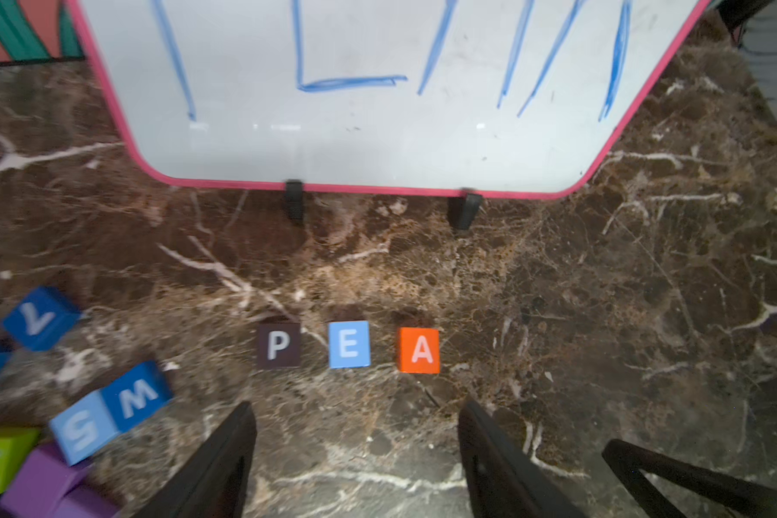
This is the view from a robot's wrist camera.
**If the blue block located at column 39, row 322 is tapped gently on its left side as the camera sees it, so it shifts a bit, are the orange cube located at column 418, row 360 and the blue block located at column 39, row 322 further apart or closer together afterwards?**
Closer together.

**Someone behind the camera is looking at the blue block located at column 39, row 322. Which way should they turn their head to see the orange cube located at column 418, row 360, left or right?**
Right.

